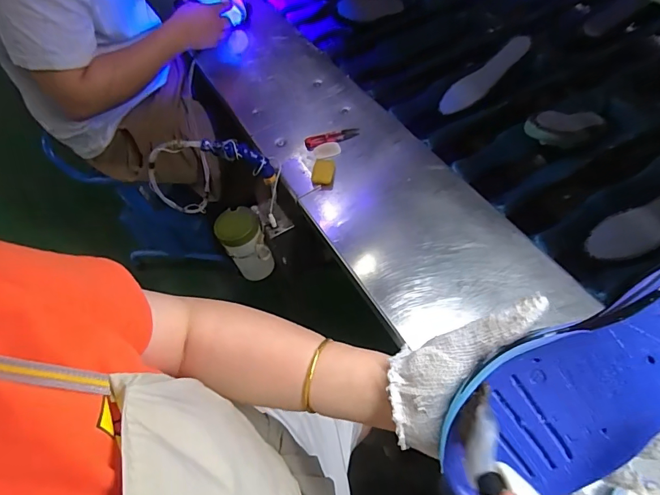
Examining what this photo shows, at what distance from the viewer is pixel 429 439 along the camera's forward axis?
0.30m

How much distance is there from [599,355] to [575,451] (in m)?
0.07

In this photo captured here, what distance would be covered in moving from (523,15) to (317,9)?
0.51m

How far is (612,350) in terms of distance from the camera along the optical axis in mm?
248

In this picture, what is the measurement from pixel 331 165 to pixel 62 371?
575mm

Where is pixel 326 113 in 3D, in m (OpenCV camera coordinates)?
(-0.007, -0.258, 0.809)

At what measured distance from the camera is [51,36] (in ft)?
2.37

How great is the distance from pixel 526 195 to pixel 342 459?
51.5 cm

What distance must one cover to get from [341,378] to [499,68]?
732 millimetres

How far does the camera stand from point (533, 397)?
27.2 cm

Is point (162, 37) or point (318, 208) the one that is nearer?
point (318, 208)

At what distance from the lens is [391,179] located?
2.267 ft

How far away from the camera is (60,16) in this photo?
2.343ft

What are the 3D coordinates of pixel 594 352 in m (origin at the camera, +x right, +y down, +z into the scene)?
(0.159, 0.063, 0.253)

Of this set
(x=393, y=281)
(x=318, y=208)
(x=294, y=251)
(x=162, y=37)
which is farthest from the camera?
(x=162, y=37)

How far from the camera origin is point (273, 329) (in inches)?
14.06

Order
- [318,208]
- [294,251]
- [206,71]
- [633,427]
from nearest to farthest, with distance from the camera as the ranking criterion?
[633,427], [318,208], [294,251], [206,71]

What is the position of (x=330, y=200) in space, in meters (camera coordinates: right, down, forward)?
(0.000, -0.079, 0.700)

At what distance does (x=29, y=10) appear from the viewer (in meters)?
0.70

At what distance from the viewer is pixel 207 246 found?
4.417ft

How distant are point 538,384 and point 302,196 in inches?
19.76

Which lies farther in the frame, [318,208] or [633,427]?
[318,208]

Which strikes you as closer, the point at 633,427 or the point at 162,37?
the point at 633,427
